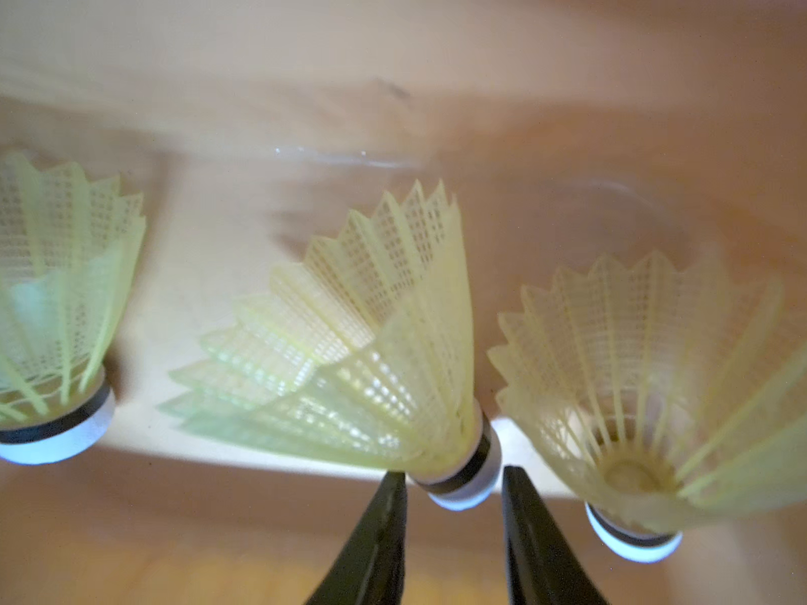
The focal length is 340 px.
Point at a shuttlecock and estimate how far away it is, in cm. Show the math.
Location: (60, 232)
Endpoints: (59, 166), (59, 459)
Size in the image = 459 - 166 = 293 px
Actual size ≈ 8.1 cm
Depth = focal length * actual size / size in the image = 340 * 8.1 / 293 = 9.4 cm
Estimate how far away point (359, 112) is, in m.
0.090
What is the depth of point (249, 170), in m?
0.092
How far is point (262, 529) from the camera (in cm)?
13.2
